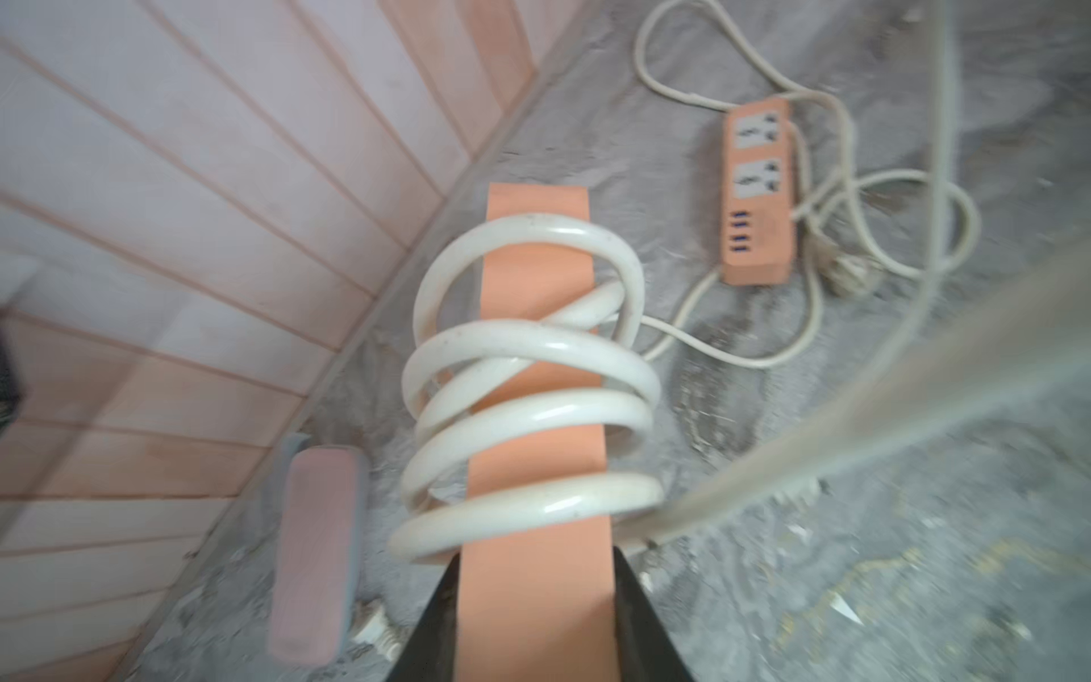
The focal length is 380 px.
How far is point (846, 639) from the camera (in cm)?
25.8
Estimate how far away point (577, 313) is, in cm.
8.9
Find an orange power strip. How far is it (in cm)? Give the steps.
Position in the image: (759, 231)
Edge pixels: (758, 102), (758, 285)
Span in pixels = 285 - 102 = 183 px
Physical span ≈ 16.2 cm
Distance = focal length × physical span / span in pixels = 380 × 16.2 / 183 = 33.6 cm
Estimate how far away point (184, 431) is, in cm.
34.4
